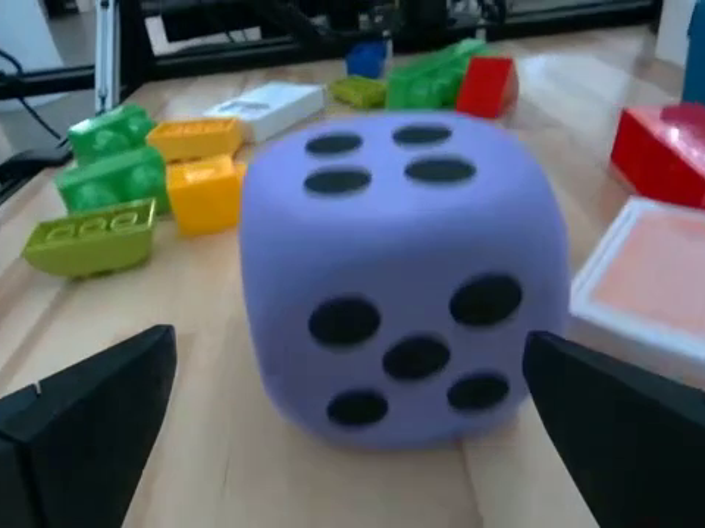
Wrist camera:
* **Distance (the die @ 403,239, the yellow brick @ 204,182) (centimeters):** 17.1
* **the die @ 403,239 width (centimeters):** 8.0
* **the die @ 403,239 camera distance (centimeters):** 10.4
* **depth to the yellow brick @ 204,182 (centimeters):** 25.3
